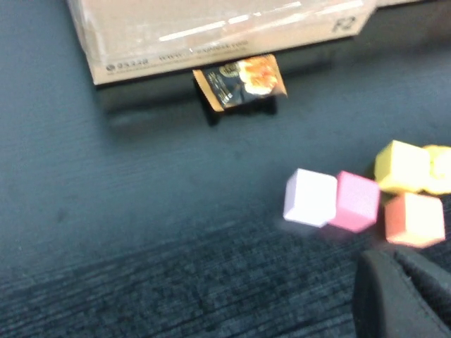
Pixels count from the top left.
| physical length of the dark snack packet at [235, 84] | 0.083 metres. |
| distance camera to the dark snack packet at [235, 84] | 0.428 metres. |
